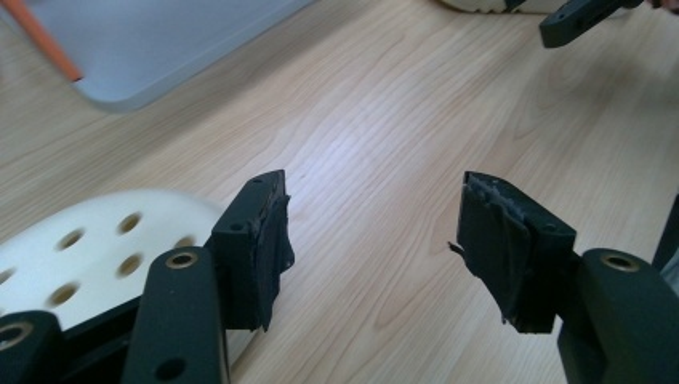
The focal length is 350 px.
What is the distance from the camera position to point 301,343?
0.611ft

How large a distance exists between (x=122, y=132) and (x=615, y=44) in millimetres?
459

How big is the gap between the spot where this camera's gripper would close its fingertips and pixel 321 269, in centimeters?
10.5

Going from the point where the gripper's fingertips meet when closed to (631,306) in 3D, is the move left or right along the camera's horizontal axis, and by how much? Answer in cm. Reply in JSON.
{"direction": "right", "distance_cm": 3.7}

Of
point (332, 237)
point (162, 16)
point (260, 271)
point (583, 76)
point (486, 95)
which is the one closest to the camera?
point (260, 271)

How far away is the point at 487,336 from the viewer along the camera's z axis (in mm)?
205

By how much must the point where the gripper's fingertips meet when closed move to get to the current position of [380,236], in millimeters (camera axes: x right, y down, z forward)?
(16, 26, 109)

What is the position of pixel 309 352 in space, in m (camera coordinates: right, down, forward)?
(-0.016, 0.086, 0.185)

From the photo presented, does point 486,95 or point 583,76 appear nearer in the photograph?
point 486,95

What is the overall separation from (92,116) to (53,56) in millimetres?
37

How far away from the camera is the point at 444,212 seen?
0.236m

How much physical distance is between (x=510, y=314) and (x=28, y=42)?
1.064 feet

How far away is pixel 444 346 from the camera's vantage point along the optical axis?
0.199m

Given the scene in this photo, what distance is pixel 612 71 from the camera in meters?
0.336

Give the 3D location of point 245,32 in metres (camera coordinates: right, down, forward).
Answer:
(-0.071, -0.121, 0.263)

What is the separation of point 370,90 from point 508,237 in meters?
0.212

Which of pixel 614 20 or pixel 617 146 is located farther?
pixel 614 20

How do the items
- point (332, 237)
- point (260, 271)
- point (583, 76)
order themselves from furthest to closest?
1. point (583, 76)
2. point (332, 237)
3. point (260, 271)

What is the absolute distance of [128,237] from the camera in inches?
5.24

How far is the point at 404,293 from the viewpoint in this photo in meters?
0.208

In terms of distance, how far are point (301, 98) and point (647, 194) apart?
11.19 inches

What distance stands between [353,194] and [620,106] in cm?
27.5

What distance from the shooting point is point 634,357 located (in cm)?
4.8

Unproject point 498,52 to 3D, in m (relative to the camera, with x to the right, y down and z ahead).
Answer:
(0.146, -0.129, 0.317)

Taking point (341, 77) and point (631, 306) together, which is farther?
point (341, 77)

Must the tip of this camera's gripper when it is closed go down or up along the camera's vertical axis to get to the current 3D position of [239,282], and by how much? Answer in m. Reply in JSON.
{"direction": "down", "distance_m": 0.017}

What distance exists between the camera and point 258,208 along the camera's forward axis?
0.263 feet
